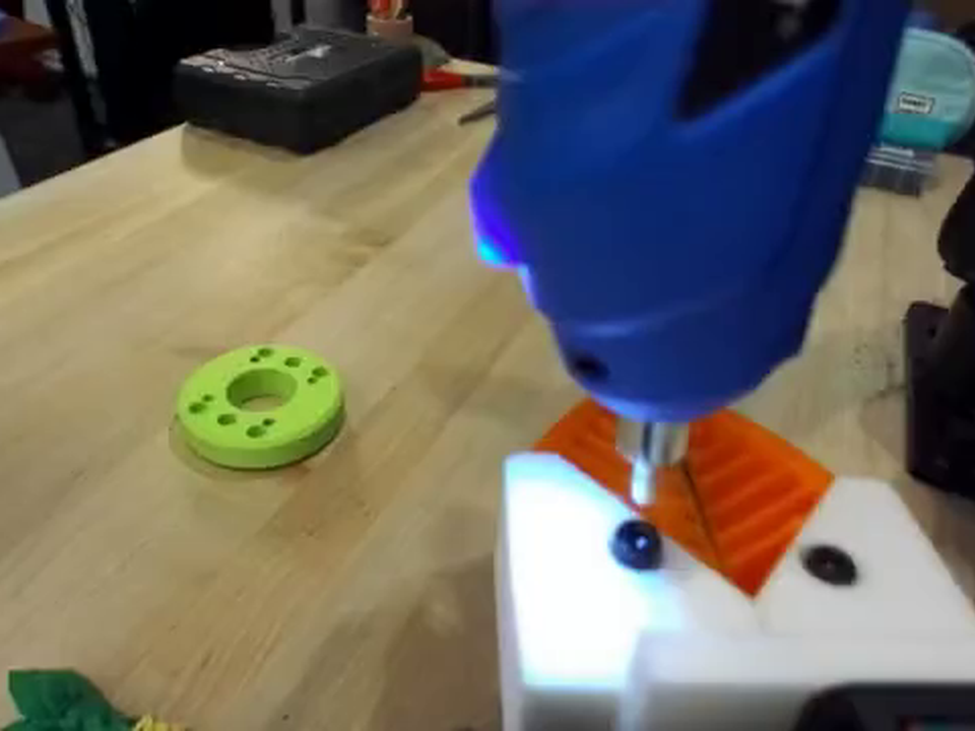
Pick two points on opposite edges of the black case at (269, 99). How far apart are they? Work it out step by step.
Real size ≈ 26.6 cm
Endpoints: (187, 121), (420, 59)
Size in pixels = sqrt((420 - 187)^2 + (121 - 59)^2) = 241 px
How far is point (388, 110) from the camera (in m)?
0.823
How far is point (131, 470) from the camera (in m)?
0.382
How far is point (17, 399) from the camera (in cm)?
42.0
